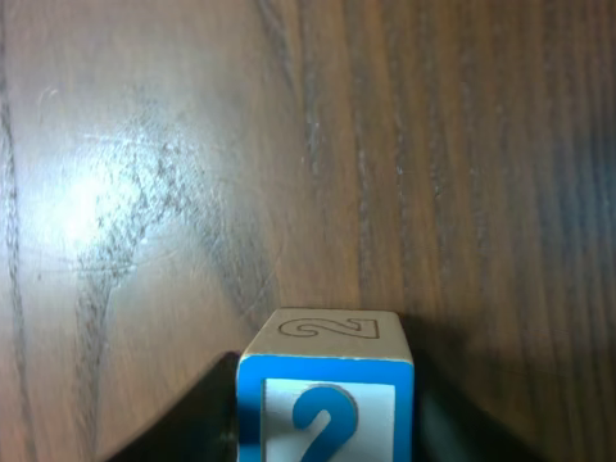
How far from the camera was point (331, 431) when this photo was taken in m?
0.073

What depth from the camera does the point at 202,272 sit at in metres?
0.102

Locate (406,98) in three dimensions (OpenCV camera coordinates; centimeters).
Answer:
(2.2, -3.0, 9.3)

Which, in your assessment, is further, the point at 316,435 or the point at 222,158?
the point at 222,158

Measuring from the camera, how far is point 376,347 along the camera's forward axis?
0.076m

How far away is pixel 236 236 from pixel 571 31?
87 millimetres

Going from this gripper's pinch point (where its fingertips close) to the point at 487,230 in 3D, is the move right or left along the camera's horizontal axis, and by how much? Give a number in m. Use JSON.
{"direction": "right", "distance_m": 0.038}

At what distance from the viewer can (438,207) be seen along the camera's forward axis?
0.094 meters

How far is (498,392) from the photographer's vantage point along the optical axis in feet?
0.312

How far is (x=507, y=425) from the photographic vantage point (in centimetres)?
9.5

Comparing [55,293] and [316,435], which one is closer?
[316,435]

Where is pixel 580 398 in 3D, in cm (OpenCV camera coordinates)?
(6.2, 3.8, 9.3)

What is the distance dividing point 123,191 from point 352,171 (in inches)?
2.19

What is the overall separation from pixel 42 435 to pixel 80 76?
9.3cm

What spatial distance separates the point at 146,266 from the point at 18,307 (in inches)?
1.45

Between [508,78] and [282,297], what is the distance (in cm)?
7.1

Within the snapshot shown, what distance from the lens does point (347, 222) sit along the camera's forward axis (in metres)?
0.096

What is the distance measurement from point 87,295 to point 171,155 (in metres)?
0.041

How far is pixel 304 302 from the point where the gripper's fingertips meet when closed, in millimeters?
18

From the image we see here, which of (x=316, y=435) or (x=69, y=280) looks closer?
(x=316, y=435)

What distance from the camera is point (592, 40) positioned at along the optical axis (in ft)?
0.286

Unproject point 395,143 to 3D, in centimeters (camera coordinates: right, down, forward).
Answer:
(2.0, -2.0, 9.4)

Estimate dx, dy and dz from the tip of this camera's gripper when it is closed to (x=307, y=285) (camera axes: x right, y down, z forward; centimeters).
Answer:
(-0.2, -2.2, 0.4)

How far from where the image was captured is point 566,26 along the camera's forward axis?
88 mm
